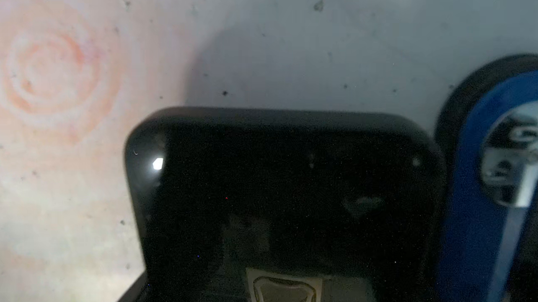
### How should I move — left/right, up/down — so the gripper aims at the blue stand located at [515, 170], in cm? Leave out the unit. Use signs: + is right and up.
(6.6, 4.0)

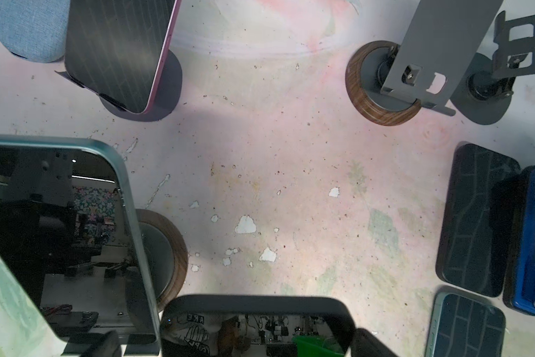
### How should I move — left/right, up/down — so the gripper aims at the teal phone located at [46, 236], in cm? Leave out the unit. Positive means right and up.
(-8.8, 2.5)

